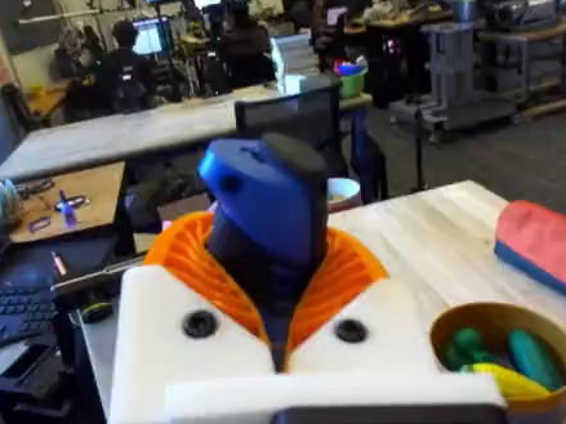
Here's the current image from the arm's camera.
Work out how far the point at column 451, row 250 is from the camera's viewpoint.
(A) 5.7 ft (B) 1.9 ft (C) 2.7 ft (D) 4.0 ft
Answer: C
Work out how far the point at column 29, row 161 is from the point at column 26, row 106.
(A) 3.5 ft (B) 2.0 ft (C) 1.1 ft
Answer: A
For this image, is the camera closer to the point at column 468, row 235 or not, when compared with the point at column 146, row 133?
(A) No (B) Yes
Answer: B
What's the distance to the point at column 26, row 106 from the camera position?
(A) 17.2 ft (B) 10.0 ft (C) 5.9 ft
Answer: B
